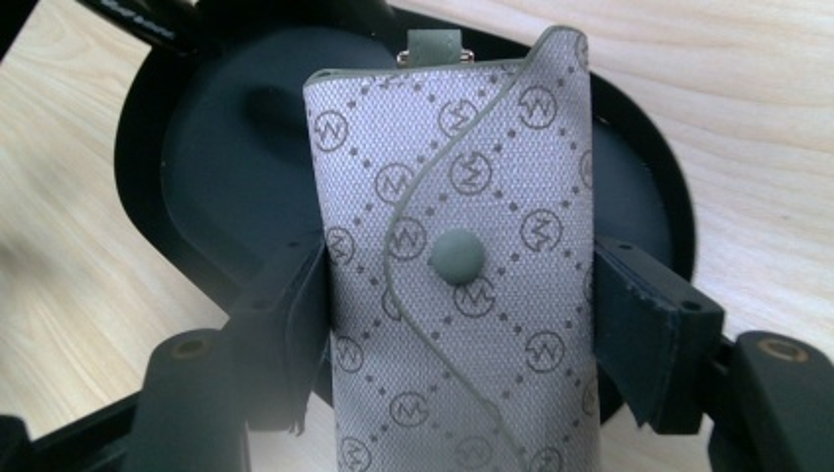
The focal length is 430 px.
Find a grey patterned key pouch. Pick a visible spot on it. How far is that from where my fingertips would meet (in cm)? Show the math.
Where the fingertips would meet: at (449, 268), depth ~ 11.2 cm
Grey patterned key pouch: at (453, 142), depth ~ 8.1 cm
Ahead = object depth - fingertip depth = 8.1 - 11.2 = -3.1 cm
Right of the fingertips ~ -0.2 cm
Down from the fingertips ~ -2.6 cm
Total distance = sqrt(ahead**2 + right**2 + down**2) = sqrt((-3.1)**2 + (-0.2)**2 + (-2.6)**2) = 4.1 cm
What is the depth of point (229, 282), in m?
0.215
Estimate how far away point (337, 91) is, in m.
0.082
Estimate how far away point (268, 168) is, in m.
0.229
